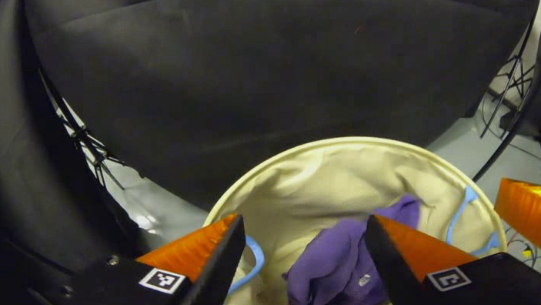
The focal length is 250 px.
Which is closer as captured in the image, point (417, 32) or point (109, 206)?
point (417, 32)

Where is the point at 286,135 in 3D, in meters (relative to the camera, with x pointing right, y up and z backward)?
(0.033, 0.038, -0.498)

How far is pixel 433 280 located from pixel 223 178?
20.96 inches

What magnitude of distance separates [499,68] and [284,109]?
0.693m

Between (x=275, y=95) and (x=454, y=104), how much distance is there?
1.716 ft

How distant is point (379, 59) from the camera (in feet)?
1.291

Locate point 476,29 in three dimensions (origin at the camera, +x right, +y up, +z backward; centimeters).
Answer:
(47.3, 30.4, -34.7)

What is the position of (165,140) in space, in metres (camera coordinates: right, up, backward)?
(-0.209, 0.020, -0.461)

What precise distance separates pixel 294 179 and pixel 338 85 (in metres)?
0.234

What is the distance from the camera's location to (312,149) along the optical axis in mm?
316

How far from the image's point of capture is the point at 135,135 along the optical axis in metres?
0.441

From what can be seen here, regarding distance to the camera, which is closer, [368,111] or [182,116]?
[182,116]

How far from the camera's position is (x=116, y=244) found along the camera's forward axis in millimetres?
494

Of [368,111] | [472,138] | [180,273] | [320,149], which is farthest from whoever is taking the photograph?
[472,138]

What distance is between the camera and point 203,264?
0.348 feet

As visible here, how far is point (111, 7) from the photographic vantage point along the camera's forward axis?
261 mm

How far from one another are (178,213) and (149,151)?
32.5 centimetres

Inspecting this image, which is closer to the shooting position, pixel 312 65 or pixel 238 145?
pixel 312 65

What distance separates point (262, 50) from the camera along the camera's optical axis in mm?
363

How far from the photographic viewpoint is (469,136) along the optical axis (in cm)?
76.0

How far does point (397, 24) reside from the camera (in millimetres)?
340

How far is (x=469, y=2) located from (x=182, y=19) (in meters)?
0.581

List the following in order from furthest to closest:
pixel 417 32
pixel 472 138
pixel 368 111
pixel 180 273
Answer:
pixel 472 138, pixel 368 111, pixel 417 32, pixel 180 273
